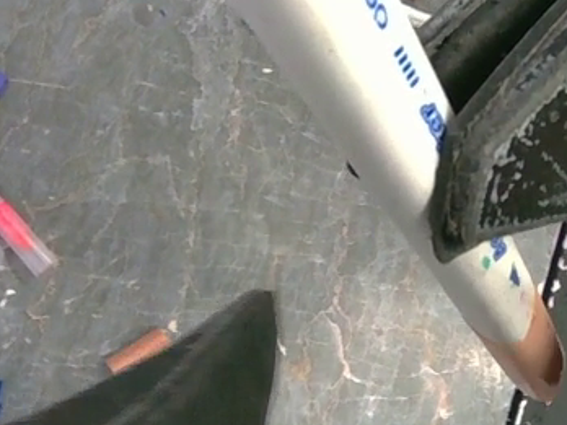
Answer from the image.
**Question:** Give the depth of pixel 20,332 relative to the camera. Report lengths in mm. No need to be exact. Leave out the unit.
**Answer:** 380

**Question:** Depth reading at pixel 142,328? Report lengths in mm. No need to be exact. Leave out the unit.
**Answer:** 392

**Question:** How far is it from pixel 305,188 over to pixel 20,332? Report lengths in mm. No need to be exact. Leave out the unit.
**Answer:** 166

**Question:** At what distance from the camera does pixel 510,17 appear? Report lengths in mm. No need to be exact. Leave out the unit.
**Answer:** 80

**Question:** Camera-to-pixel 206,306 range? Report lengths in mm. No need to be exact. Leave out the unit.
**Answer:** 402

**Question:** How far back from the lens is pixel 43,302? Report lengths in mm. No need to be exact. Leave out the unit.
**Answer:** 385

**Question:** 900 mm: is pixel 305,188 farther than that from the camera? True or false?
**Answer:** false

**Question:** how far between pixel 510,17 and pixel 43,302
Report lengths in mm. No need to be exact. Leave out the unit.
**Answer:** 344

